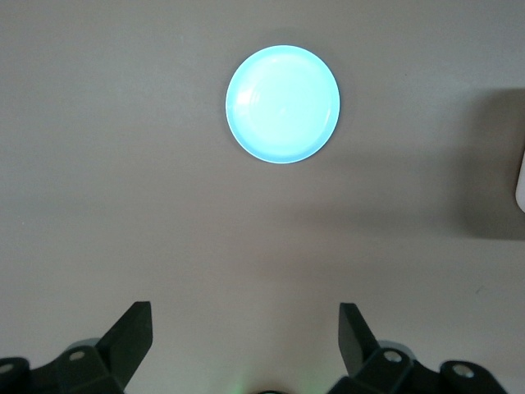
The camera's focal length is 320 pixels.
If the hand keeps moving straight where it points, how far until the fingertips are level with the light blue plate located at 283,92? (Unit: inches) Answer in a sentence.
Moving straight along its axis, the tool tip reaches the level of the light blue plate located at 283,92 after 15.0in.
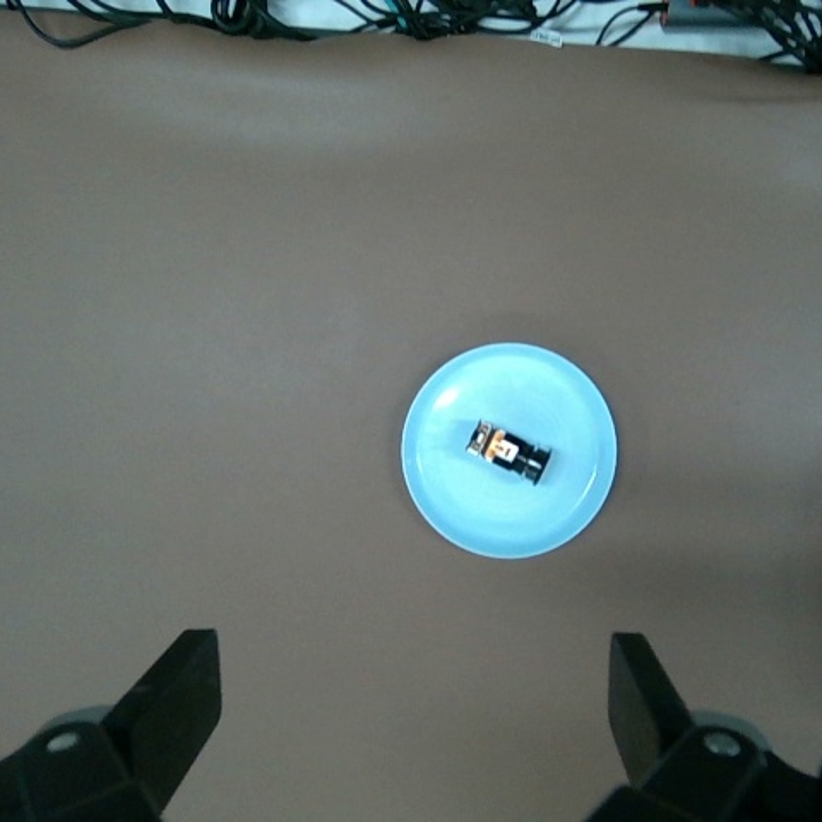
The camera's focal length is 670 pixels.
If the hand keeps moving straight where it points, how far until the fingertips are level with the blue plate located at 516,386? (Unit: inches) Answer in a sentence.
Moving straight along its axis, the tool tip reaches the level of the blue plate located at 516,386 after 16.9in.
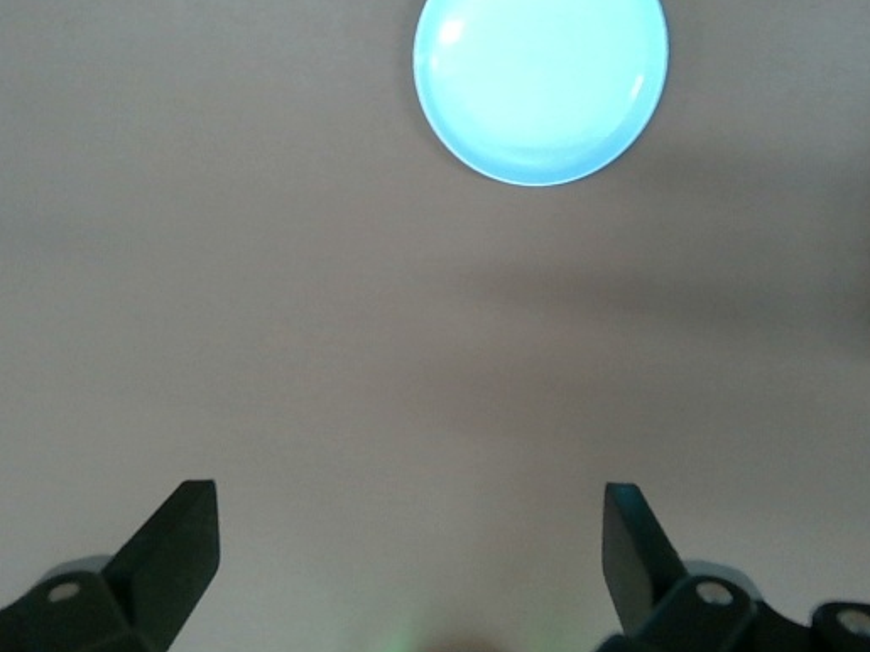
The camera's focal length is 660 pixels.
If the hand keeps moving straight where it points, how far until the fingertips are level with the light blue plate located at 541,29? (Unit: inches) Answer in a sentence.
Moving straight along its axis, the tool tip reaches the level of the light blue plate located at 541,29 after 13.6in.
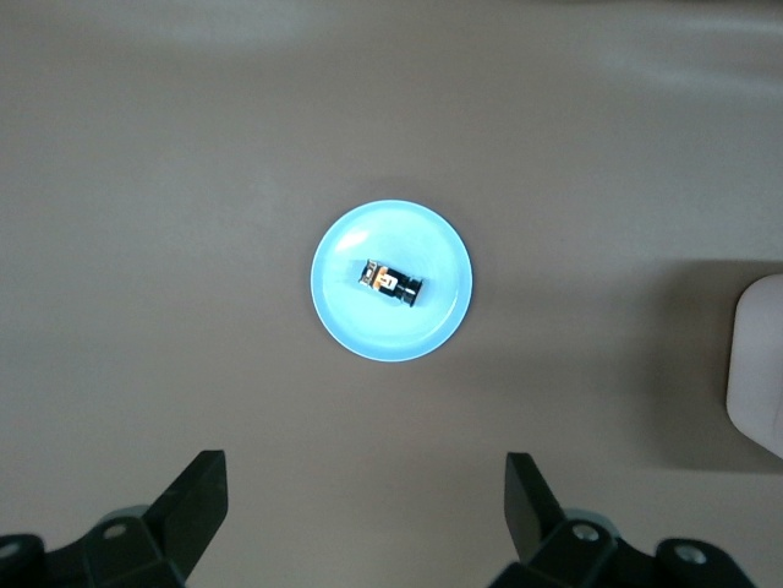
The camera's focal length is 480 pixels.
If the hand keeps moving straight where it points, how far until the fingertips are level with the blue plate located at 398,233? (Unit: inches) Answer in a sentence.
Moving straight along its axis, the tool tip reaches the level of the blue plate located at 398,233 after 15.8in.
